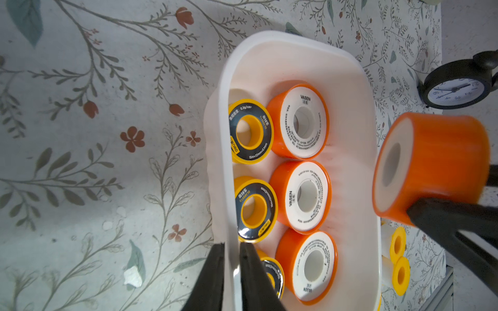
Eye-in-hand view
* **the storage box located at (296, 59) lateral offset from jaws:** right by 0.049 m
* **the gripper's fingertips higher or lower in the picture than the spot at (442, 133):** lower
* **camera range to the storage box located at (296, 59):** 0.144 m
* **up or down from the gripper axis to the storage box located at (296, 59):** up
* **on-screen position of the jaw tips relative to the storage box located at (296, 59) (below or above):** below
